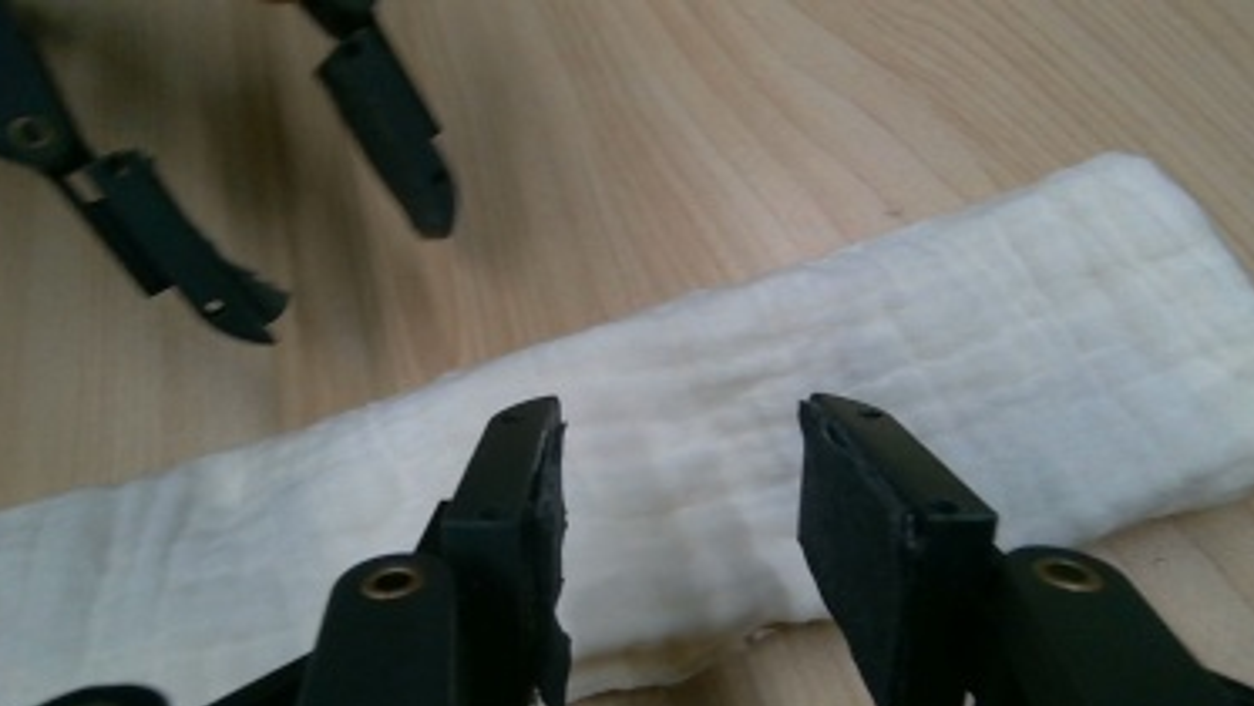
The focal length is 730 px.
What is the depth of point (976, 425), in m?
0.15
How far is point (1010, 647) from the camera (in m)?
0.06
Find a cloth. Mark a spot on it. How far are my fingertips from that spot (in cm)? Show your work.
Where the fingertips would meet: pixel (678, 445), depth ≈ 11.2 cm
Cloth: pixel (1053, 327), depth ≈ 15.6 cm
Ahead = object depth - fingertip depth = 15.6 - 11.2 = 4.4 cm
Right of the fingertips ≈ 8.4 cm
Down from the fingertips ≈ -2.3 cm
Straight-line distance = √(ahead² + right² + down²) = √(4.4² + 8.4² + (-2.3)²) = 9.8 cm
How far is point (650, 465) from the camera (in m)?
0.15
